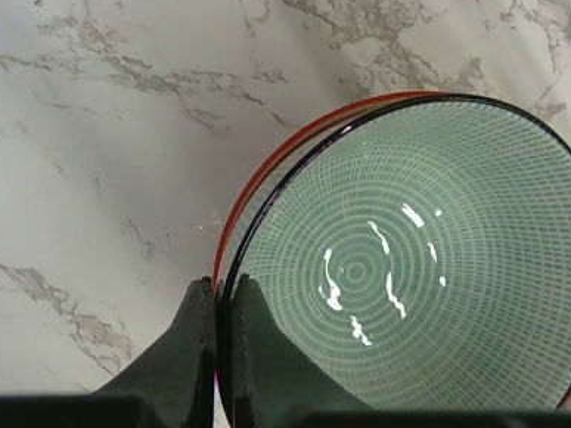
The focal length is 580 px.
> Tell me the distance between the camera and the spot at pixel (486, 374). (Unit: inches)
~7.3 inches
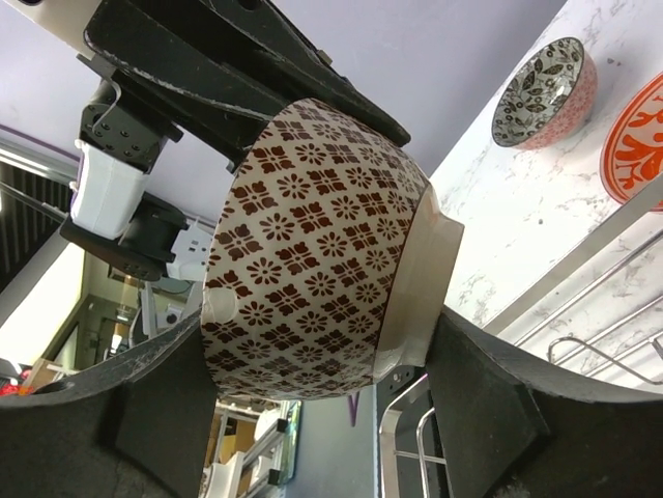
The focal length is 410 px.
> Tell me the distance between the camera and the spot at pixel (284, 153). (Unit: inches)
~4.5 inches
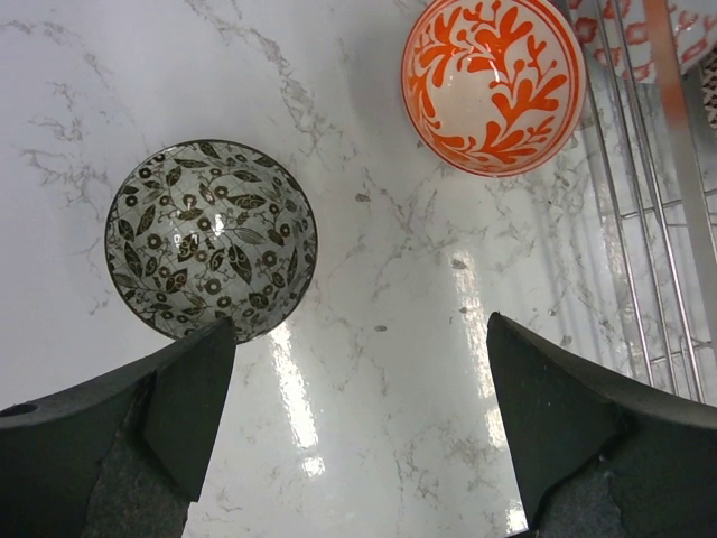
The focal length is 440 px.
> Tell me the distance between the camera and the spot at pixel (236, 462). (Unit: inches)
~12.3 inches
